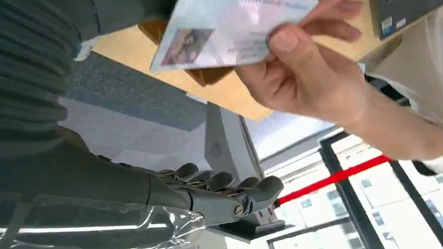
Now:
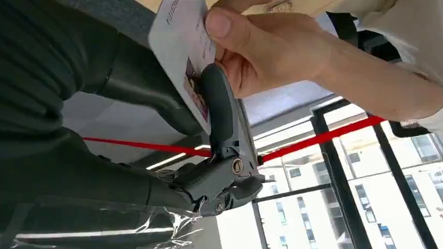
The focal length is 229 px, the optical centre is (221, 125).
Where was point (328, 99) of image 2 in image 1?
[332, 130]
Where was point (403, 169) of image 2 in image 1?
[423, 195]
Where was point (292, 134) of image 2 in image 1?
[302, 165]
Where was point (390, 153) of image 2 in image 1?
[407, 181]
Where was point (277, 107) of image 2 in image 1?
[284, 141]
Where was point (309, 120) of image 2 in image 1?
[317, 151]
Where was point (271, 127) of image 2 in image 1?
[279, 161]
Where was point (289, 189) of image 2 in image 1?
[306, 225]
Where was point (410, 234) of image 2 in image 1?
out of view
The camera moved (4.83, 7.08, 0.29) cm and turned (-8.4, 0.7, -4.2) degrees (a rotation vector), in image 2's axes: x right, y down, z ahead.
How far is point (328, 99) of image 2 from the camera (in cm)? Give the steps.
Match in image 1: (332, 130)
Lens distortion: small
Corrected for the turn = (332, 130) rotated by (8.4, -0.7, 4.2) degrees = (330, 104)
Disparity in y = 104 - 99 = 5 px, too small to triangulate
Depth by eye ~ 327.7 cm
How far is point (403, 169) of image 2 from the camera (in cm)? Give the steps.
Match in image 1: (423, 195)
Lens distortion: small
Corrected for the turn = (423, 195) rotated by (8.4, -0.7, 4.2) degrees = (407, 173)
Disparity in x = 407 - 403 = 4 px, too small to triangulate
Depth by eye ~ 265.9 cm
